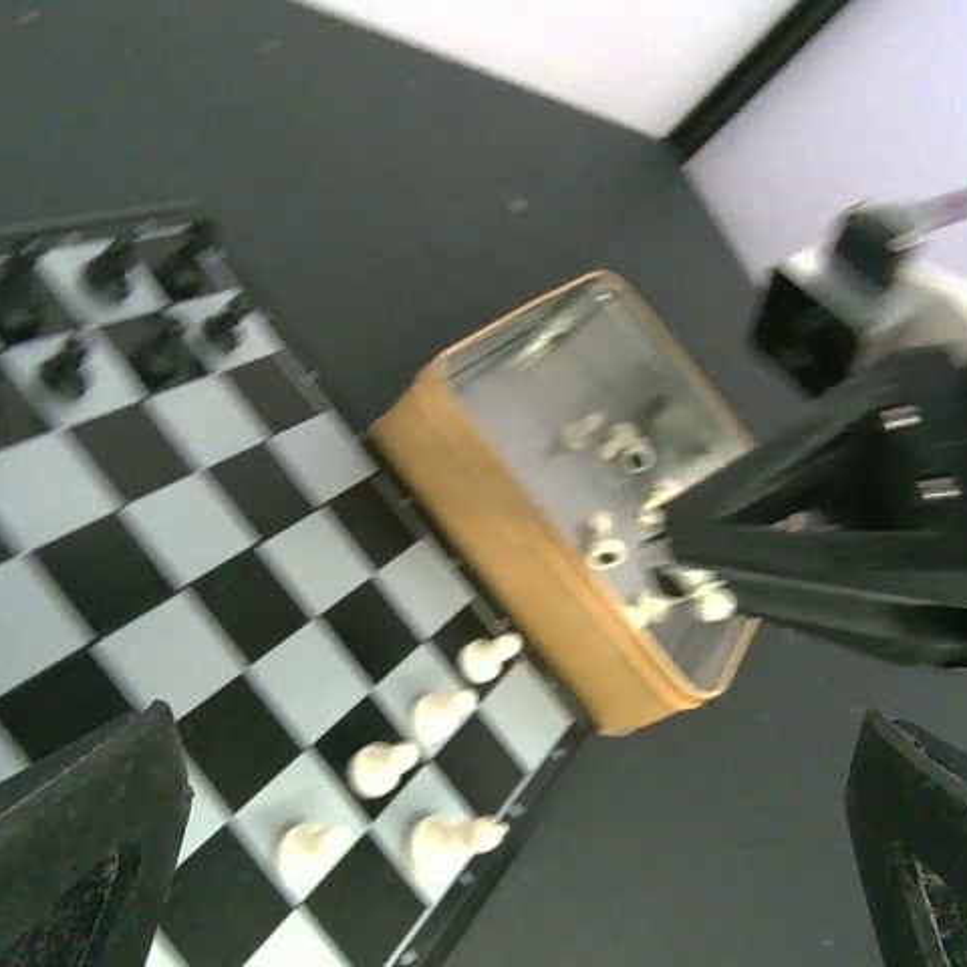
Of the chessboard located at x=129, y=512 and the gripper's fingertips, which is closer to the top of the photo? The chessboard located at x=129, y=512
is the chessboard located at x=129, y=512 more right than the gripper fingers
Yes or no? No
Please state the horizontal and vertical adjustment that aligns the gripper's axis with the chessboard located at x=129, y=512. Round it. Left 12 cm; down 4 cm
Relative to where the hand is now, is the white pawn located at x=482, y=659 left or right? Left
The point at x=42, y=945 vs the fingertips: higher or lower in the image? Lower
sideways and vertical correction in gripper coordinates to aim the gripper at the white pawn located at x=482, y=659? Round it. Left 2 cm; down 11 cm
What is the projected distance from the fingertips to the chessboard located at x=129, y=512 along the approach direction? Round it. 15 cm
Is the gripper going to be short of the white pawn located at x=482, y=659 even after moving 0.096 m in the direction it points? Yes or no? Yes
